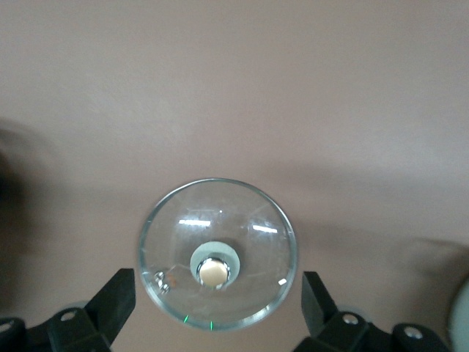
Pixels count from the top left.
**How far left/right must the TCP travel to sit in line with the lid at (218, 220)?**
0.7 inches left

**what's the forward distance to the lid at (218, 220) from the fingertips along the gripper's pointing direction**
9.8 inches

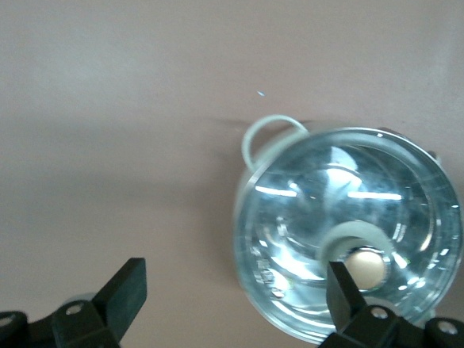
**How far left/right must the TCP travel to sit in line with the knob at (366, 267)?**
4.1 inches right

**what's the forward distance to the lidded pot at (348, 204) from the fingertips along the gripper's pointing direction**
10.3 inches

